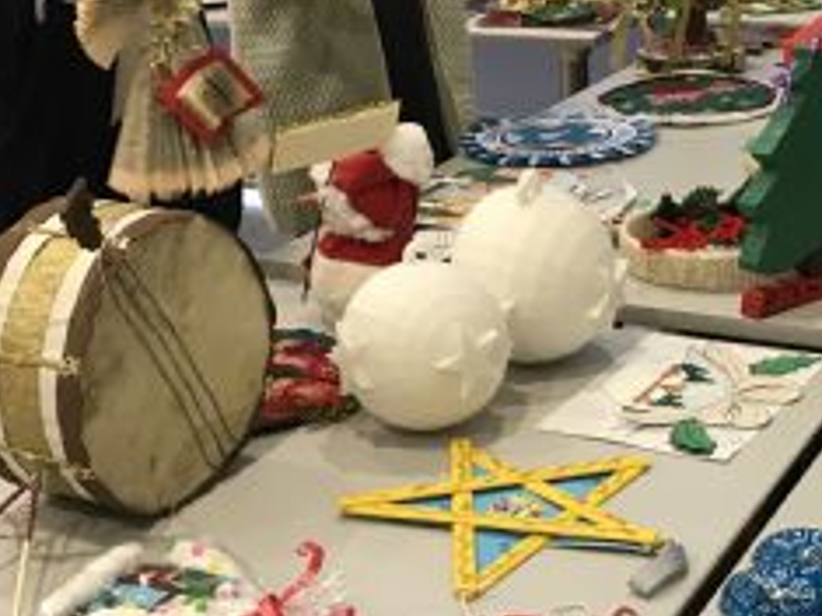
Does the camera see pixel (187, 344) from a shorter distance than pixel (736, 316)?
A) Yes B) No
A
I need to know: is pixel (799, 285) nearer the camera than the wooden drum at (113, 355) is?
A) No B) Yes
A
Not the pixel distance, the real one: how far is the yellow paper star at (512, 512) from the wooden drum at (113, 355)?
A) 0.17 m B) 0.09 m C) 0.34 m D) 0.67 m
C
